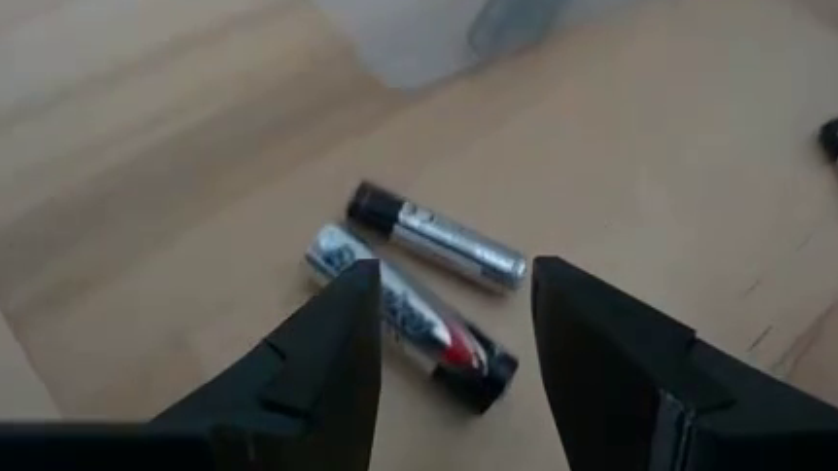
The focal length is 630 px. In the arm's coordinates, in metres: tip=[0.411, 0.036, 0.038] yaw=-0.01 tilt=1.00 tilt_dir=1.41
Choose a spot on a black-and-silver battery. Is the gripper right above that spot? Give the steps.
Black-and-silver battery: pixel (461, 359)
Where the gripper would land: (413, 341)
Offset right in the image ≈ 0.010 m
Offset up in the image ≈ -0.004 m
Image right, in the arm's axes = (cos(yaw), sin(yaw)) = (cos(-0.01), sin(-0.01)) = (1.000, -0.010)
Image up, in the arm's axes = (-sin(yaw), cos(yaw)) = (0.010, 1.000)
Move = offset right × image right + offset up × image up = 0.010 × (1.000, -0.010) + (-0.004) × (0.010, 1.000) = (0.010, -0.004) m
New position = tip + move = (0.411, 0.036) + (0.010, -0.004) = (0.421, 0.032) m
Length of the move = √(0.010² + (-0.004)²) = 0.011 m
Lined up (within 0.02 m)? 0.011 < 0.02, so yes
